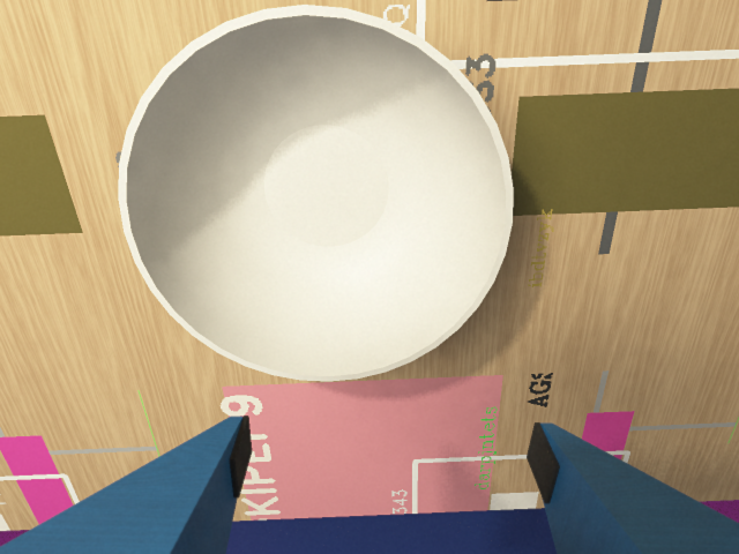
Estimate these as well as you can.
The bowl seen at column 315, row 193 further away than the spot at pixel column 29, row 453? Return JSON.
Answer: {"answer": false}
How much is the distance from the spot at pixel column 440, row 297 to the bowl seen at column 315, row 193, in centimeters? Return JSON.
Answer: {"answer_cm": 8.1}
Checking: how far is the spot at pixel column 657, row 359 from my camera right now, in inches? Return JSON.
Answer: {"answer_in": 11.8}
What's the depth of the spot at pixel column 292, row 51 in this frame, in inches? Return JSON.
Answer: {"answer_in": 7.5}
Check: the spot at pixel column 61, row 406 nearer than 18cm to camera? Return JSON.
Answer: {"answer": false}
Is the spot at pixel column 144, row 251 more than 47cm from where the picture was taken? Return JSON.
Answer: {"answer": false}
